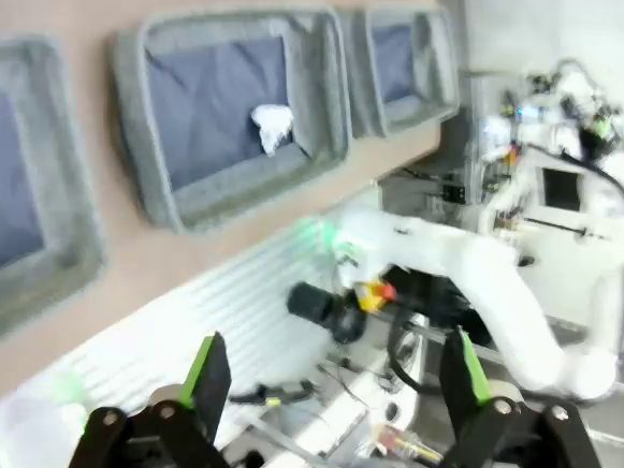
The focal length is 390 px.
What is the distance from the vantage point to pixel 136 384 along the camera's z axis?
58.8 centimetres

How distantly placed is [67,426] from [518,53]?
3730 millimetres

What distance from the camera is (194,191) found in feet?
1.442

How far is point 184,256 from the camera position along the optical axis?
1.498 ft

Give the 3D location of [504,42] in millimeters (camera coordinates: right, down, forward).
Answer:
(1705, -1713, 2880)

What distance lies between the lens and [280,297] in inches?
32.81

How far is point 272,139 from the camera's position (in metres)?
0.494

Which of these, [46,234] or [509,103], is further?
[509,103]

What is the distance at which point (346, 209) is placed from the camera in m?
0.911

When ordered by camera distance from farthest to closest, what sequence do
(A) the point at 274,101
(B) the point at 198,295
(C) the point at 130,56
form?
(B) the point at 198,295 > (A) the point at 274,101 > (C) the point at 130,56

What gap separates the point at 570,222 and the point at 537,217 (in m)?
0.322

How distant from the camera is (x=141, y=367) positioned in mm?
589

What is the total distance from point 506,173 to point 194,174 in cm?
206.8

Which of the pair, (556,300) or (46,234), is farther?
(556,300)

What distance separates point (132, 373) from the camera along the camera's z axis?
57.7cm

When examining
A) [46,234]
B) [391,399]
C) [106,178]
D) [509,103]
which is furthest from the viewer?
[509,103]

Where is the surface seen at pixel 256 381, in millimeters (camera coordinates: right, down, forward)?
(-126, 331, 826)

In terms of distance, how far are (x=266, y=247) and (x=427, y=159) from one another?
2.934 feet

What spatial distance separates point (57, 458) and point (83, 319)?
0.205m

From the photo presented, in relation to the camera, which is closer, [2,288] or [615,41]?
[2,288]

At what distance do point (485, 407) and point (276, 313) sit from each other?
30.06 inches

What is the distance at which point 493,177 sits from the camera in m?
1.956

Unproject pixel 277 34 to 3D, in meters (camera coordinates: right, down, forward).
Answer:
(-0.045, -0.263, 0.467)
